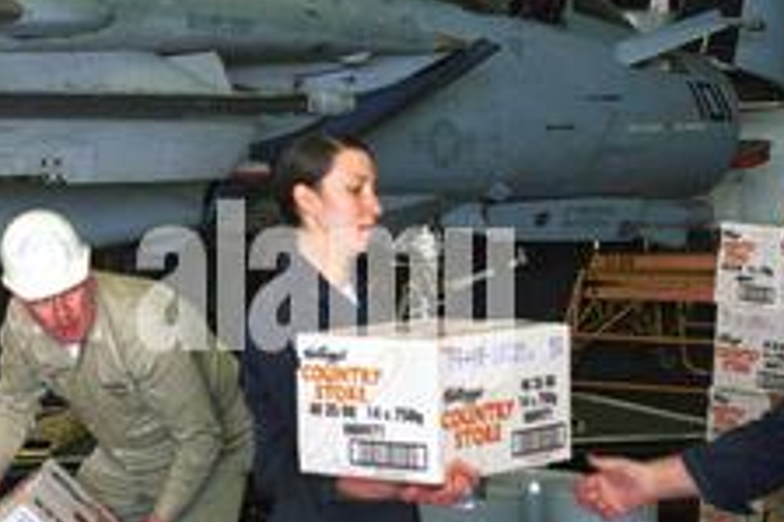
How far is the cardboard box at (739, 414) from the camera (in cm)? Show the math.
Edges: (709, 391), (783, 391)
Physical size ~ 23.5 cm
Apparent size = 783 - 709 = 74 px
Focal length ~ 2010 px
Depth = focal length * physical size / apparent size = 2010 * 23.5 / 74 = 638.3 cm
